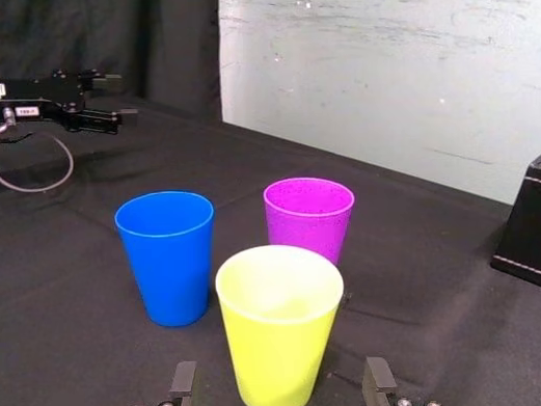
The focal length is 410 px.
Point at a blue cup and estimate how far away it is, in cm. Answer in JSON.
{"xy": [171, 273], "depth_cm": 25.9}
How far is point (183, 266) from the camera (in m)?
0.258
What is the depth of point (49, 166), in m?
0.550
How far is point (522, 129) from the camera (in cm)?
64.2
